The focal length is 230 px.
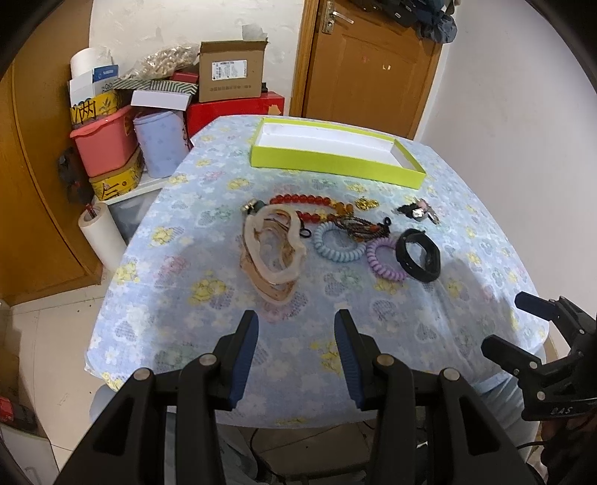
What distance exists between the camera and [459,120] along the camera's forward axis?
96.0 cm

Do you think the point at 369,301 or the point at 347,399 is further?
the point at 369,301

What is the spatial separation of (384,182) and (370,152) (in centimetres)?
11.7

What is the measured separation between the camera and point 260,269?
0.519 feet

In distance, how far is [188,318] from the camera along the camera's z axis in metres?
0.16

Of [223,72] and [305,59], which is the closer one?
[223,72]

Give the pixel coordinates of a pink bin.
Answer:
[105,149]

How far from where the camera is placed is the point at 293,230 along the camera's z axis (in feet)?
0.61

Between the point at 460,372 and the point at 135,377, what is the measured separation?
0.23 m

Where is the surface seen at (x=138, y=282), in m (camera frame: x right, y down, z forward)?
(-0.140, 0.023, 0.170)

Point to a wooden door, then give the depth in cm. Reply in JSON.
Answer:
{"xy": [369, 71], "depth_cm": 85.4}

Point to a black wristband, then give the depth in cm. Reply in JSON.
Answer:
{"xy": [433, 257], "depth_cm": 21.4}

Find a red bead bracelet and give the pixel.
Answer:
(302, 199)

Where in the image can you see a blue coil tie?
[338, 257]

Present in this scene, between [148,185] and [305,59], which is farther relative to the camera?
[305,59]

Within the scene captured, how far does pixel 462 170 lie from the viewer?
3.533 ft

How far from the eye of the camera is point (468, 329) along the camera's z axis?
17.5cm

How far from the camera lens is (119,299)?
15.5cm

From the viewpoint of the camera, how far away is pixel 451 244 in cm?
25.6

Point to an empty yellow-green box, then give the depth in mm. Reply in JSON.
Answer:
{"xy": [336, 164], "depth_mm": 307}

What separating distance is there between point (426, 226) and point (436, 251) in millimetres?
70

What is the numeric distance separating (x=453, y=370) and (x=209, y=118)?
948 millimetres

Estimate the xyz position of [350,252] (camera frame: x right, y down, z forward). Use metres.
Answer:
(0.052, -0.004, 0.213)
